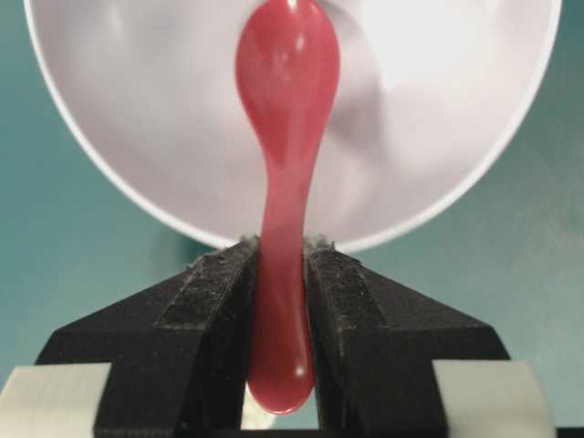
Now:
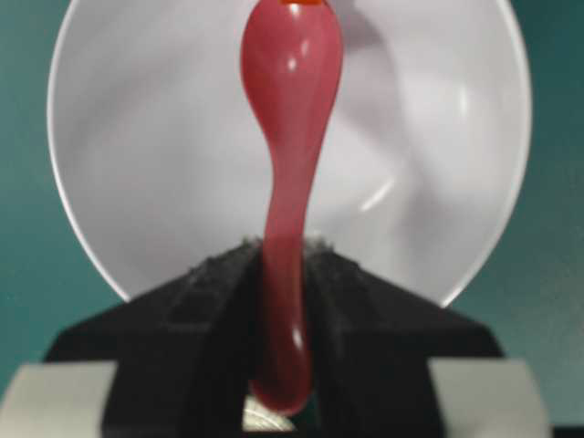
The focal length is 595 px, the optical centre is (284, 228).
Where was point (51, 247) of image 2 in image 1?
[20, 111]
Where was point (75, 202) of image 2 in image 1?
[57, 73]
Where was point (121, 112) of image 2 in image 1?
out of view
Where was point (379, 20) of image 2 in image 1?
out of view
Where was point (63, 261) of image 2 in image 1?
[34, 126]
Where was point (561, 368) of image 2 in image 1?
[530, 261]
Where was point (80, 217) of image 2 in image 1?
[63, 90]
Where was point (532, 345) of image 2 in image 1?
[506, 239]
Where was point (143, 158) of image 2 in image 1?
[128, 24]
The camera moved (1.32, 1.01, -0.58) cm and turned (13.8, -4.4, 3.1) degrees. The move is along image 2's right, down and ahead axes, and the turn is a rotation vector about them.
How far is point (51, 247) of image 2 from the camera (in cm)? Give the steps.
Same point in image 1: (20, 111)
Lens distortion: small
Corrected for the turn = (20, 111) rotated by (-13.8, 4.4, -3.1) degrees = (75, 270)
Disparity in x = 75 − 51 = 24 px
Pixels from centre = 75 − 284 = -209 px
Depth = (focal length × move right − pixels from centre × move ahead) ÷ disparity = (595 × 1.32 − (-209) × (-0.58)) ÷ 24 = (785.4 − 121.22) ÷ 24 = 664.18 ÷ 24 = 27.7 cm
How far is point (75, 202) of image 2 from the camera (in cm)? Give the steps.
Same point in image 1: (57, 73)
Lens distortion: small
Corrected for the turn = (57, 73) rotated by (-13.8, 4.4, -3.1) degrees = (110, 232)
Disparity in x = 110 − 75 = 35 px
Pixels from centre = 110 − 284 = -174 px
Depth = (focal length × move right − pixels from centre × move ahead) ÷ disparity = (595 × 1.32 − (-174) × (-0.58)) ÷ 35 = (785.4 − 100.92) ÷ 35 = 684.48 ÷ 35 = 19.6 cm
